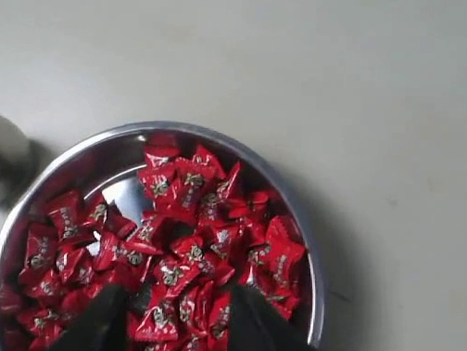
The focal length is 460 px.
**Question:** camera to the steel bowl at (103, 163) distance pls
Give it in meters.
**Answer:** 0.353 m

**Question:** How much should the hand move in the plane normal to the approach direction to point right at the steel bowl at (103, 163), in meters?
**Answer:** 0.057 m to the left, then 0.029 m down

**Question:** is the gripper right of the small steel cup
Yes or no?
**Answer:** Yes

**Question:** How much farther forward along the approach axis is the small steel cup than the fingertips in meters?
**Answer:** 0.225 m

